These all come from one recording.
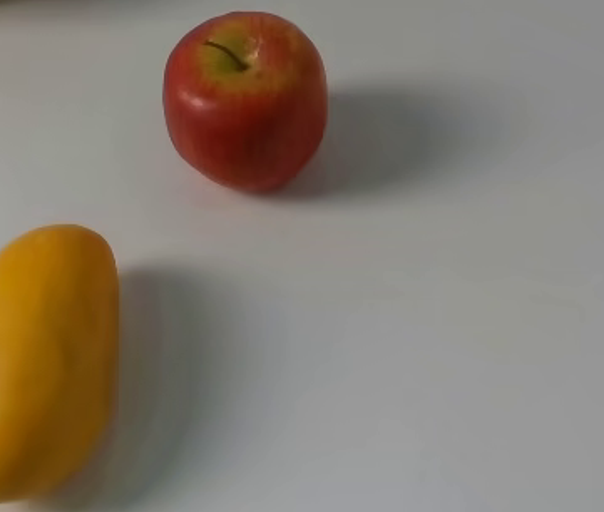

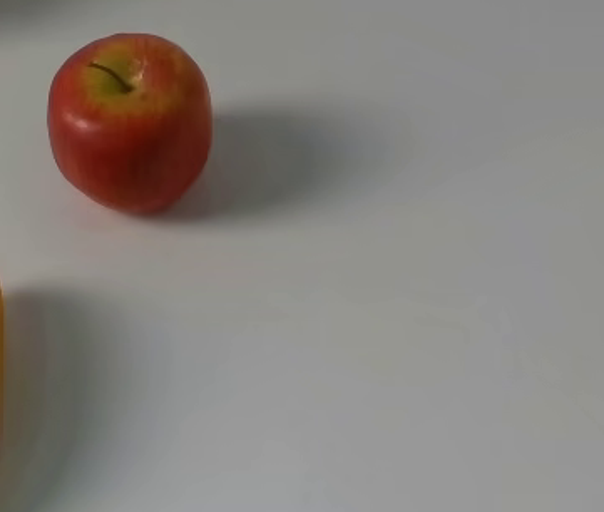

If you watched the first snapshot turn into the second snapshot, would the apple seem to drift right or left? left
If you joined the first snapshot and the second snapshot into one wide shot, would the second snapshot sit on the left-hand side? no
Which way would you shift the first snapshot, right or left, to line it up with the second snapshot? left
